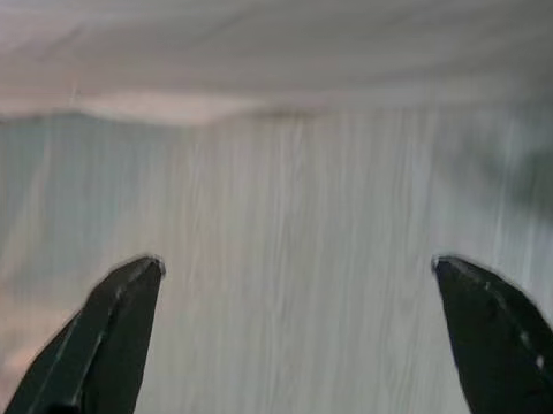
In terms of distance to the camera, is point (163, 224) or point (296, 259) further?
point (163, 224)

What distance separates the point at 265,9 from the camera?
0.24 metres

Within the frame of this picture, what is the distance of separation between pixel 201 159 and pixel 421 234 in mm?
382

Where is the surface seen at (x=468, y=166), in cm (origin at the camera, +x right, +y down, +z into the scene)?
(20.6, -4.4, 50.9)

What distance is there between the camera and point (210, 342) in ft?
2.62

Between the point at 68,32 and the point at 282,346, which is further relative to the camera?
the point at 282,346

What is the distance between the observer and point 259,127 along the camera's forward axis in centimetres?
68.4

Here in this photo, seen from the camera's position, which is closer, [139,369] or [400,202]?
[139,369]

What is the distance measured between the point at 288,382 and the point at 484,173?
0.41 meters

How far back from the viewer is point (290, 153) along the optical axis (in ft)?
2.14

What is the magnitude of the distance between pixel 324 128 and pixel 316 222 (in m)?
0.13

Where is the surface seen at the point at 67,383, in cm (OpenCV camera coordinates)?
(-3.0, 2.5, 6.7)

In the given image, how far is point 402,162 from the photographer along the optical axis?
1.817 ft

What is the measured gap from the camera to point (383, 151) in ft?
1.86

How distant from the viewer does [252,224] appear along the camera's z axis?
0.71 metres

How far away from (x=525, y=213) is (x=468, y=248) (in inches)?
2.73

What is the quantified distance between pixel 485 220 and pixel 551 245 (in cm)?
6.5

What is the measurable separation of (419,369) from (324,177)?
0.26m

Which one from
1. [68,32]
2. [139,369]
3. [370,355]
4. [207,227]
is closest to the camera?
[139,369]

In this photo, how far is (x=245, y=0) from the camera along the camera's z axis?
0.23 m

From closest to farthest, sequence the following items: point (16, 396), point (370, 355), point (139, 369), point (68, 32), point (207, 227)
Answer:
point (16, 396), point (139, 369), point (68, 32), point (370, 355), point (207, 227)

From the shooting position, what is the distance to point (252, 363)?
2.424 ft

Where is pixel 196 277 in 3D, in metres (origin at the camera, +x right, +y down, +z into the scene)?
(-0.136, 0.121, 0.807)
